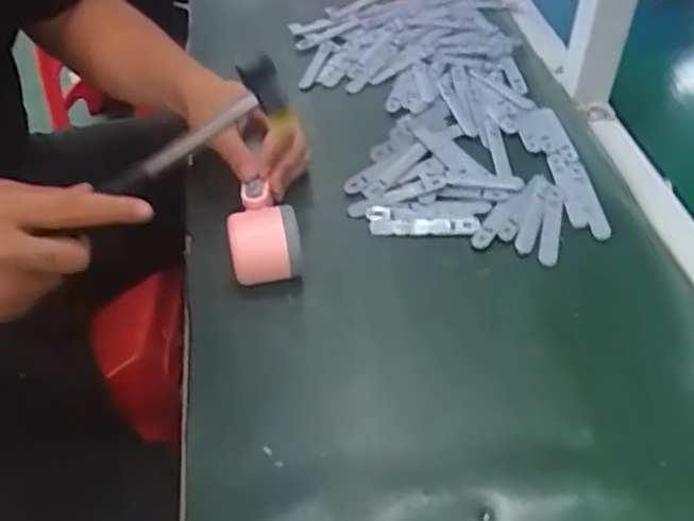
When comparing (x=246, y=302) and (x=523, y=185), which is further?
(x=523, y=185)

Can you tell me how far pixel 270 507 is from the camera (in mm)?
439

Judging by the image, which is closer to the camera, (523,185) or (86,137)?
(523,185)

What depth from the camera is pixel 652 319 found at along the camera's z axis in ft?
1.719

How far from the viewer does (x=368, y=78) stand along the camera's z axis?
0.764 m

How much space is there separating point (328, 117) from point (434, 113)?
11.1 cm

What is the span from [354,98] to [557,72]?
0.755 feet

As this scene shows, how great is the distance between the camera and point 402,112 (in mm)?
711

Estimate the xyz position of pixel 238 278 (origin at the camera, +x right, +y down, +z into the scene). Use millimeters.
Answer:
(-87, 14, 549)

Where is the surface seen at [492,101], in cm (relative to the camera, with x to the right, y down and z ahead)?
(15.5, -16.9, 72.3)

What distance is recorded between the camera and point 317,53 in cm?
79.0

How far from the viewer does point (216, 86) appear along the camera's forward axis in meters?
0.621

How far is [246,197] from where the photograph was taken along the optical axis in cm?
57.9

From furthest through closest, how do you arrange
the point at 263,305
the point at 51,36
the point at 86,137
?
the point at 86,137
the point at 51,36
the point at 263,305

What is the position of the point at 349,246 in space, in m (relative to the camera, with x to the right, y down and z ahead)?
(0.002, -0.012, 0.591)

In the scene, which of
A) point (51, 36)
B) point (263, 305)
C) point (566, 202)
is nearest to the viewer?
point (263, 305)

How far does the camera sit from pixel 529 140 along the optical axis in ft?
2.199

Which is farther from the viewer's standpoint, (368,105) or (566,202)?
(368,105)

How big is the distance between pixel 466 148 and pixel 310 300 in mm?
239

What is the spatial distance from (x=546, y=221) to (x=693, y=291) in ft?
0.429

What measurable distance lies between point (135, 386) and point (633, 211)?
0.604 meters

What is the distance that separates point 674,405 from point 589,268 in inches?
5.39

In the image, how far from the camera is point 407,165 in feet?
2.146
